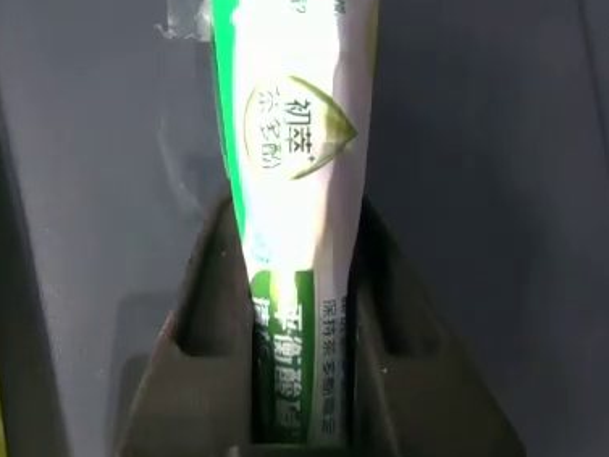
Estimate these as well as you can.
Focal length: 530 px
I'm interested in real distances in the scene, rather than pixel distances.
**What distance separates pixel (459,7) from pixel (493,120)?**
4.5 centimetres

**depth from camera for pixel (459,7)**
20.5 centimetres

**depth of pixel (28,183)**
14.7 centimetres

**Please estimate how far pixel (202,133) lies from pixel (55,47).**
5.1 centimetres

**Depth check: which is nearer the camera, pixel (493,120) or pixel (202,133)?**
pixel (202,133)

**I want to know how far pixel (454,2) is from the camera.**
20.4 centimetres

